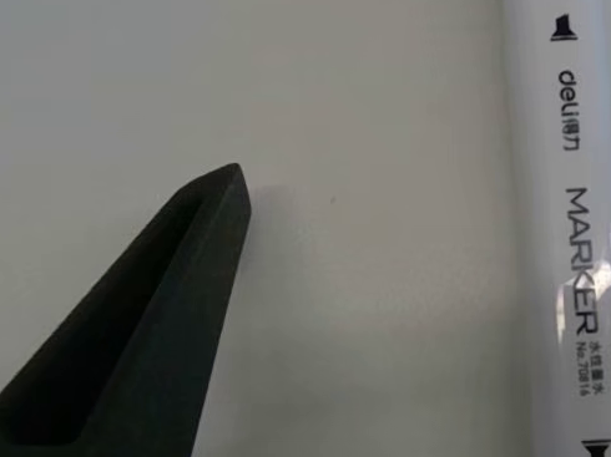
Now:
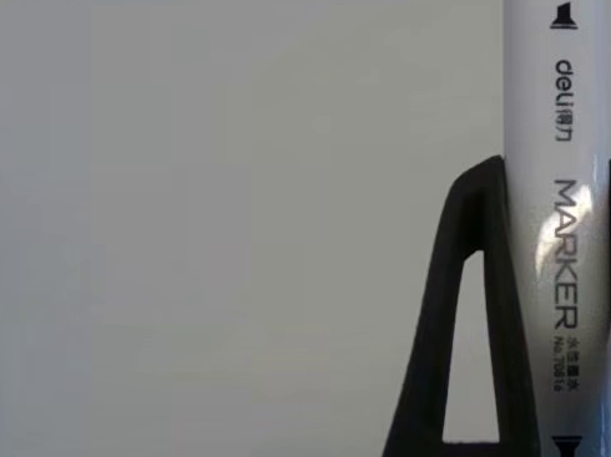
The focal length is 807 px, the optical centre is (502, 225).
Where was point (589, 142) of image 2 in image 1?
moved
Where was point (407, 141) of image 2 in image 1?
out of view
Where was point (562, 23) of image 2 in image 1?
moved
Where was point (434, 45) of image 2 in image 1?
out of view
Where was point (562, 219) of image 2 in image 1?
moved
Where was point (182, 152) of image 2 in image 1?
out of view
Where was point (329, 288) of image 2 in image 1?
out of view
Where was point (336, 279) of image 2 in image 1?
out of view
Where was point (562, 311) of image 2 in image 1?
moved
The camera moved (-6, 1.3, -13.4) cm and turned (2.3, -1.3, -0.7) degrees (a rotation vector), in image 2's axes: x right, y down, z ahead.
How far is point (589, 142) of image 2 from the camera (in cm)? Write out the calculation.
Match in image 1: it moved, so can't triangulate
Depth: about 11.4 cm
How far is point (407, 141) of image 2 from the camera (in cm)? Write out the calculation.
Match in image 1: out of view, so can't triangulate
Depth: about 28.6 cm
